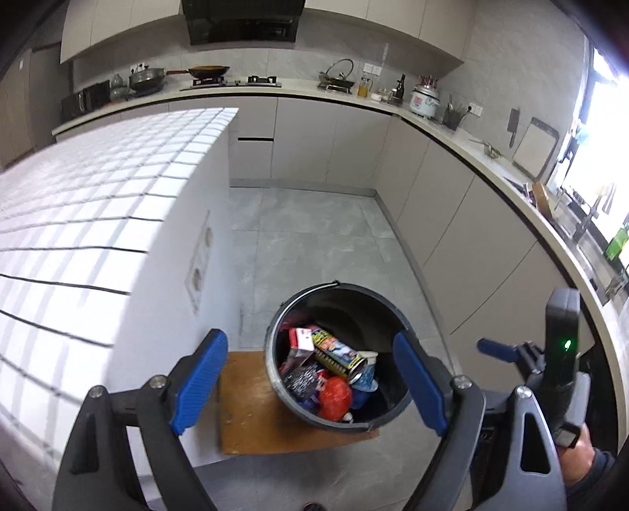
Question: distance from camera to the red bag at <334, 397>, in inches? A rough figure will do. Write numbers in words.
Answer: Twelve inches

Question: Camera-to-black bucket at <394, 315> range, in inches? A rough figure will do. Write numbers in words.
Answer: Fourteen inches

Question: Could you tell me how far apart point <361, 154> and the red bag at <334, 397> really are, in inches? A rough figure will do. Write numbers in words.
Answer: Sixty-five inches

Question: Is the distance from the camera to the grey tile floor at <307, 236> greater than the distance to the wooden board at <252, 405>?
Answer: Yes

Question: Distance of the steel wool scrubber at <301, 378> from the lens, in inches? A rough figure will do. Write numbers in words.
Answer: Thirteen inches

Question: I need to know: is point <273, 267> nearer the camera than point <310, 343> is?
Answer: No

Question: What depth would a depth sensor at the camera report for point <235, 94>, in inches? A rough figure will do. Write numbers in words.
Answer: Forty-eight inches

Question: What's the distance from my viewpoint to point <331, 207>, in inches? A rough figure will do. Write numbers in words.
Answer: Sixty-eight inches

